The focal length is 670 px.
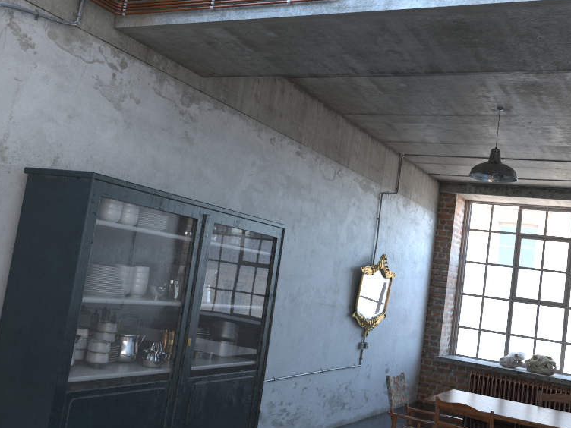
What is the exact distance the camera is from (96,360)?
13.7 feet

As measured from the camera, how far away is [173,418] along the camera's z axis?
4826 mm

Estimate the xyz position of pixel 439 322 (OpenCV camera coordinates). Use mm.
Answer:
(2693, 1893, 11751)

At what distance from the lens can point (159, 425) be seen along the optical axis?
185 inches

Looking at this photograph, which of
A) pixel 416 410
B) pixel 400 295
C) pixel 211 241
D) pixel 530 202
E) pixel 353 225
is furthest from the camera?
pixel 530 202

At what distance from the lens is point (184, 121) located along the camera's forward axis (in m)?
5.59

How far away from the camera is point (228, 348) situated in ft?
17.8

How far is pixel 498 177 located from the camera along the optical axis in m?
7.13

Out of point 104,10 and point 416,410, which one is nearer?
point 104,10

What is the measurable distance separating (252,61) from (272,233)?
5.00 feet

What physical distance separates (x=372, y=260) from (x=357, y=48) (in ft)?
17.5

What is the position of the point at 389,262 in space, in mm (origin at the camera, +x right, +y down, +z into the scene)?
(1569, 723, 10080)

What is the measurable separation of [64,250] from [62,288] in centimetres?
22

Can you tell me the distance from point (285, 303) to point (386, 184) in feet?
10.2

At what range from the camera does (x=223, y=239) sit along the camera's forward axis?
524cm

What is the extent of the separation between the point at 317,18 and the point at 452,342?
9.37 metres

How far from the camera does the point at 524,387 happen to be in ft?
35.3

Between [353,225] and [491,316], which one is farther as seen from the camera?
[491,316]

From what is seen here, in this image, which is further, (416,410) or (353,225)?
(353,225)

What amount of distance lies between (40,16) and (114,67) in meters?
0.71

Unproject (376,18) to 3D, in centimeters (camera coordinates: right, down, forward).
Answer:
(54, -116, 394)

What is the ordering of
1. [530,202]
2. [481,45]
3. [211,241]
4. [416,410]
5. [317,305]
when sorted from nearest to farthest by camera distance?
[481,45] → [211,241] → [416,410] → [317,305] → [530,202]

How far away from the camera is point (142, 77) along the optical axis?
5.12 metres
